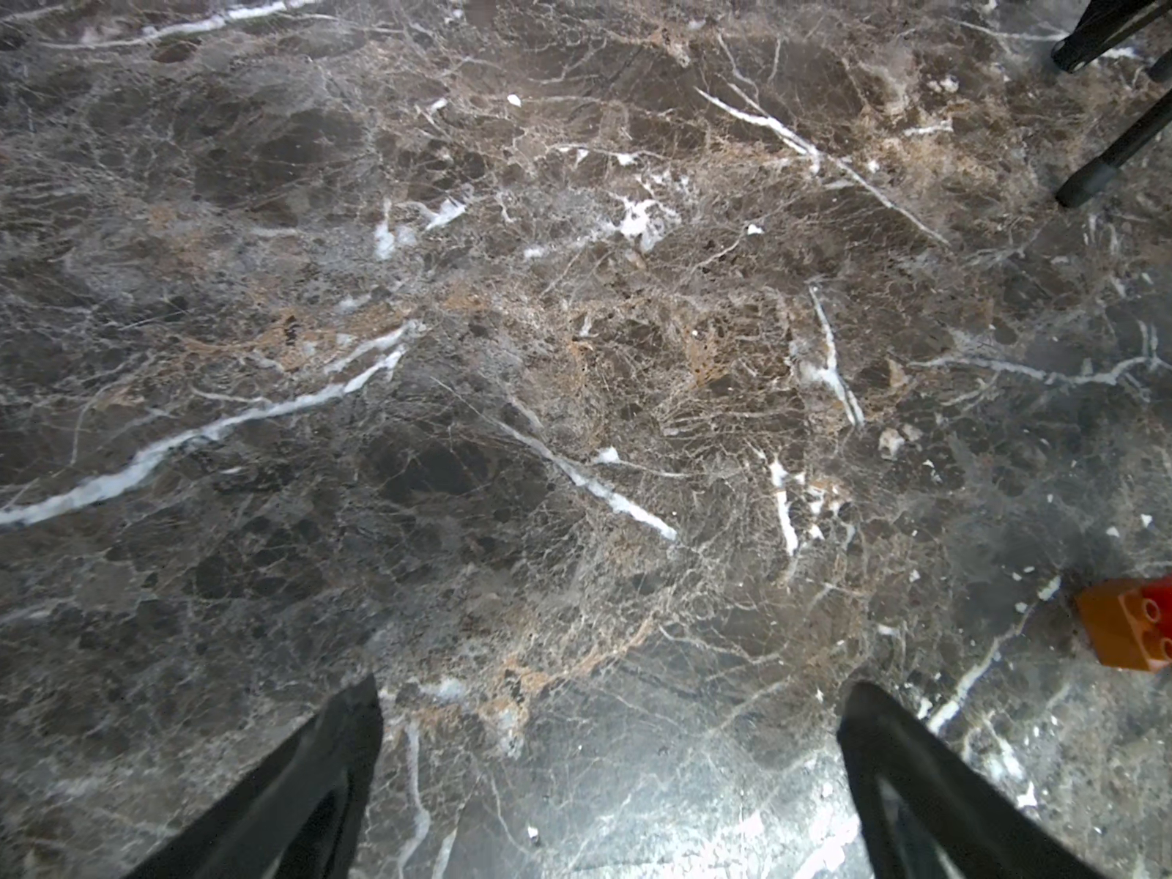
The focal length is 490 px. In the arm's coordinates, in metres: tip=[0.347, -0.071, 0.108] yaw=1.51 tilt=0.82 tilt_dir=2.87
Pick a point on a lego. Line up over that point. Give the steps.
Lego: at (1118, 612)
Spot straight below the gripper: (544, 659)
Error right in the image ≈ 0.263 m
Error up in the image ≈ 0.015 m
Image right, in the arm's axes = (cos(yaw), sin(yaw)) = (cos(1.51), sin(1.51)) = (0.061, 0.998)
Image up, in the arm's axes = (-sin(yaw), cos(yaw)) = (-0.998, 0.061)
Move = error right × image right + error up × image up = 0.263 × (0.061, 0.998) + 0.015 × (-0.998, 0.061) = (0.001, 0.263) m
New position = tip + move = (0.347, -0.071) + (0.001, 0.263) = (0.348, 0.192) m
Distance to move = √(0.001² + 0.263²) = 0.263 m
Already lined up (within 0.02 m)? 0.263 ≥ 0.02, so no
